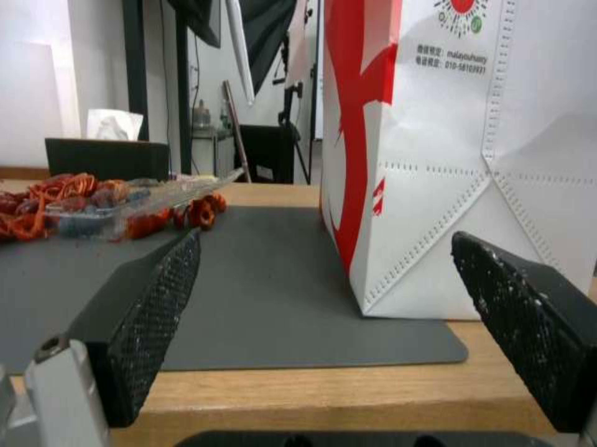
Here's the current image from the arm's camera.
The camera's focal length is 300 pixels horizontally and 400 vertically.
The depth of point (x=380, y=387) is 20.0 cm.
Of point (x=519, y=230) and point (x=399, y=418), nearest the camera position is point (x=399, y=418).
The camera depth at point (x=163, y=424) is 18.5 cm.
